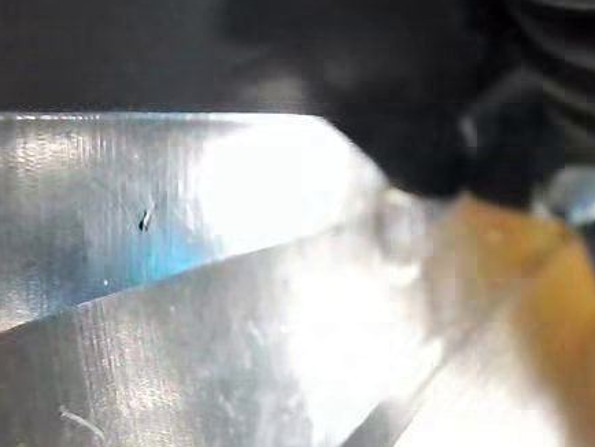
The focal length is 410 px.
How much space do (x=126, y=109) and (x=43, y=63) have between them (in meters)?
0.011

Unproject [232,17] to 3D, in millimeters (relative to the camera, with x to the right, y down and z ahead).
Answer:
(-10, -31, 63)

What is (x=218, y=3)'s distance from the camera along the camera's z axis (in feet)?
0.199

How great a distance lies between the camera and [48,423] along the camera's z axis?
51 mm

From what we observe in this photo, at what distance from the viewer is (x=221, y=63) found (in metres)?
0.067

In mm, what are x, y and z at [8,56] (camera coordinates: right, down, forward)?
(-34, -19, 50)

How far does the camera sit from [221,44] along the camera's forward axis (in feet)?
0.215

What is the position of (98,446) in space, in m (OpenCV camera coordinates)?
(-0.025, 0.029, 0.054)

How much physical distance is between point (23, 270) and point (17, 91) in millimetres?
22

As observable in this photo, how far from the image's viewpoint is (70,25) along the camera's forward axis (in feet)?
0.173

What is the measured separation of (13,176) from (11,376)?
0.078 ft

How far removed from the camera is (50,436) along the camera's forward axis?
0.168ft

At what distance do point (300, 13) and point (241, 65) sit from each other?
0.041 ft

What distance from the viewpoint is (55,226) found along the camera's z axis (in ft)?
0.180

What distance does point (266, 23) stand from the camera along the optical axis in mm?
66

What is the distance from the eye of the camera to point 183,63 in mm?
64

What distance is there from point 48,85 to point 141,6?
1.6 centimetres
